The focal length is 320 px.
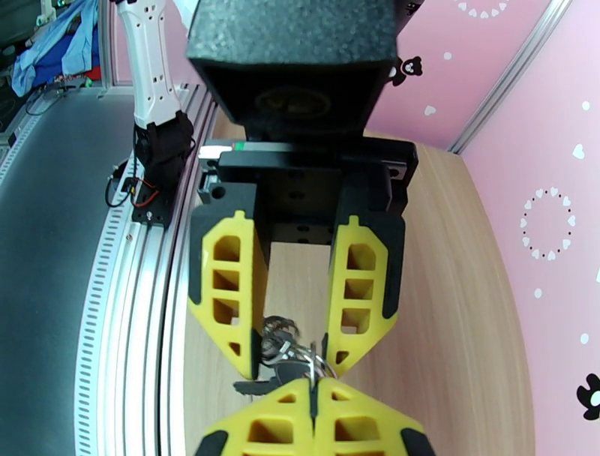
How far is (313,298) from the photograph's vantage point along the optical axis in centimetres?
48.7

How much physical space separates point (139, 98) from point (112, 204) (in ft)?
0.67

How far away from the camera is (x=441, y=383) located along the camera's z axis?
1.529 feet

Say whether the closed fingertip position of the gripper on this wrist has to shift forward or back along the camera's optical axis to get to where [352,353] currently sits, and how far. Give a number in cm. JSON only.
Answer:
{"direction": "forward", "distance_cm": 2.2}

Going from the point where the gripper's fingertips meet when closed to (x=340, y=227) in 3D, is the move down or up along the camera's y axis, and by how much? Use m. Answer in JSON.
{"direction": "up", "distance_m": 0.052}

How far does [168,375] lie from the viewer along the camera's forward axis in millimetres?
363

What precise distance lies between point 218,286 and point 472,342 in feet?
1.89

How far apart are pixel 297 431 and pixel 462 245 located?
27.19 inches

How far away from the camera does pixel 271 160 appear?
0.13 metres

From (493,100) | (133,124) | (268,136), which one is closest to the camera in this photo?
(268,136)

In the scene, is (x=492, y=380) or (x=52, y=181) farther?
(x=492, y=380)

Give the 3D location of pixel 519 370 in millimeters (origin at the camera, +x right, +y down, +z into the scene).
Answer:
(465, 299, 525)

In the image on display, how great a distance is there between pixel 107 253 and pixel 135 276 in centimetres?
6.4

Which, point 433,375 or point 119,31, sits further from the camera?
point 119,31

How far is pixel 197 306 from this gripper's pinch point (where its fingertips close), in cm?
5.6

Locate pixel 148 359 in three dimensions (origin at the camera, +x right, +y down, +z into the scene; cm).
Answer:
(-22.0, 16.9, 36.2)

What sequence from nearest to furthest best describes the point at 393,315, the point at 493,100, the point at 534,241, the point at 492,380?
1. the point at 393,315
2. the point at 492,380
3. the point at 534,241
4. the point at 493,100

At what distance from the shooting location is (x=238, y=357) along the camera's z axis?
11.1cm

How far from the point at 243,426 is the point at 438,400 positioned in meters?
0.51

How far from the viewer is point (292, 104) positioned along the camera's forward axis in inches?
2.76

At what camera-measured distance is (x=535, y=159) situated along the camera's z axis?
23.89 inches

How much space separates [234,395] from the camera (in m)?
0.37

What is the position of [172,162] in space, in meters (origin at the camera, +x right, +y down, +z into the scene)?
(-0.221, -0.117, 0.459)

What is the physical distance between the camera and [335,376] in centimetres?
10.9

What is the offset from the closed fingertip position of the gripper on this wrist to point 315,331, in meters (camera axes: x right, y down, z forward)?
(0.006, 0.094, 0.368)

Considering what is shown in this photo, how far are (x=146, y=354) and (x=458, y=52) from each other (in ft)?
3.06

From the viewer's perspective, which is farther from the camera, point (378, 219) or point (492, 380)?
point (492, 380)
